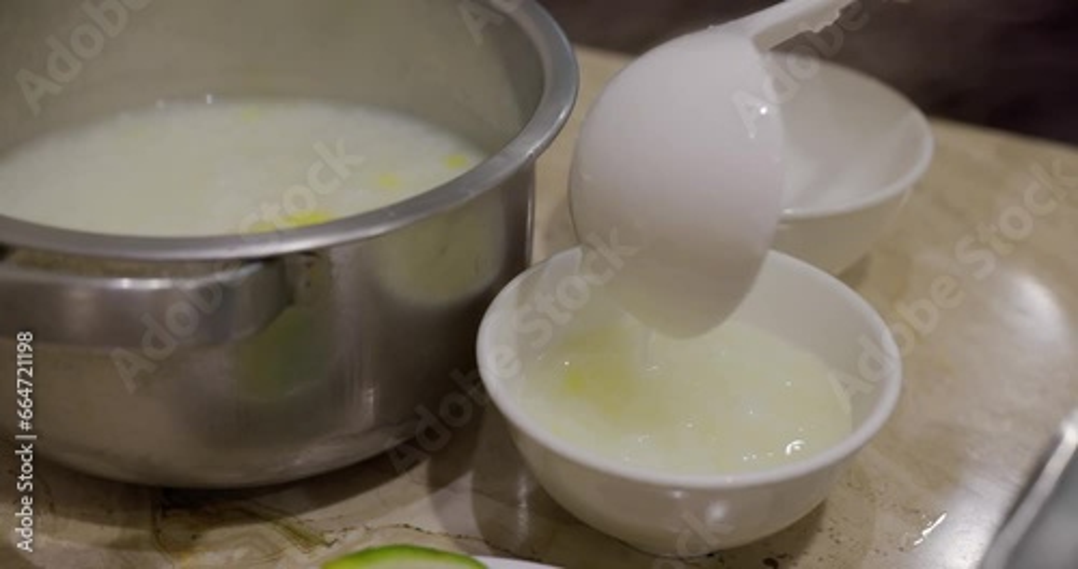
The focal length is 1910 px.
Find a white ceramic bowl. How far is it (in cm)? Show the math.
Location: (682, 494)
Edge pixels: (509, 421), (897, 395)
Span in pixels = √((897 - 509)² + (421 - 395)²) = 389 px
Physical span ≈ 10.7 cm
Distance from the camera = focal length · physical span / span in pixels = 1910 · 10.7 / 389 = 52.5 cm
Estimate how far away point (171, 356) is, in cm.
50.7
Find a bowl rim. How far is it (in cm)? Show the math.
Location: (697, 481)
Edge pixels: (486, 386), (895, 404)
Span in pixels = √((895 - 486)² + (404 - 386)²) = 409 px
Physical span ≈ 11.1 cm
Distance from the camera = focal length · physical span / span in pixels = 1910 · 11.1 / 409 = 51.8 cm
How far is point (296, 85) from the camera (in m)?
0.692
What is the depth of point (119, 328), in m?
0.487
